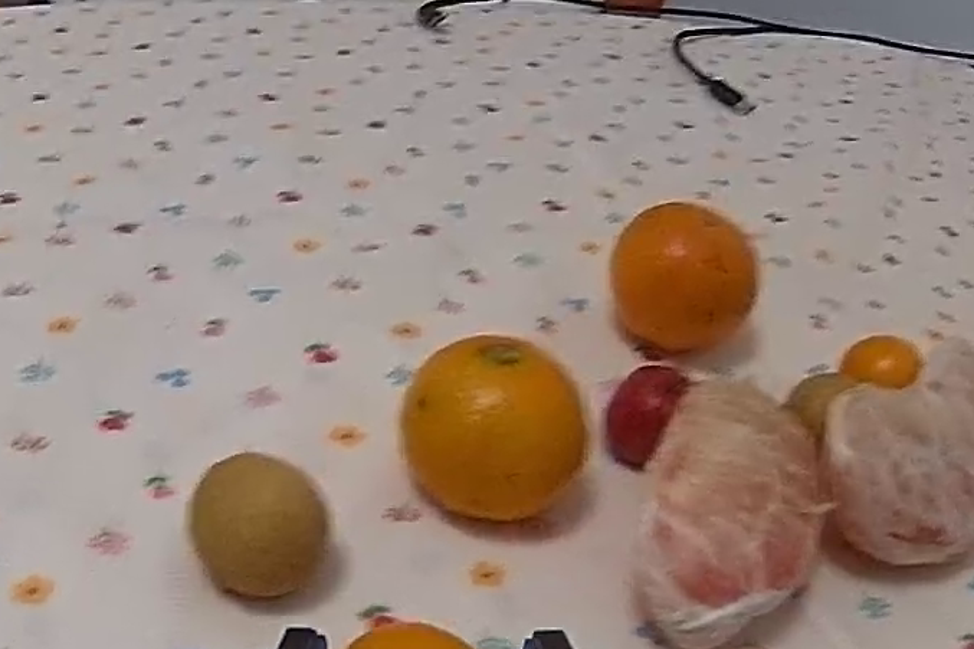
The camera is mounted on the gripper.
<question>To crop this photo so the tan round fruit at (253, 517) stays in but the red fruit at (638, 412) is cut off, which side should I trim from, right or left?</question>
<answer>right</answer>
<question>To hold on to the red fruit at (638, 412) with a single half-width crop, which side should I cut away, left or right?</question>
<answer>left</answer>
